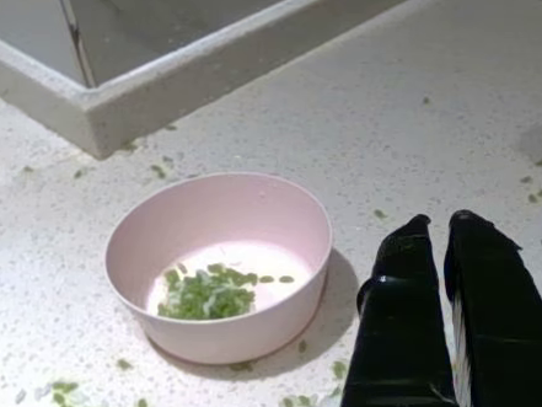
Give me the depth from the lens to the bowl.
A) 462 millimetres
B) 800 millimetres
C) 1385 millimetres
A

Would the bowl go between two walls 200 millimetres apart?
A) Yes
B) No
A

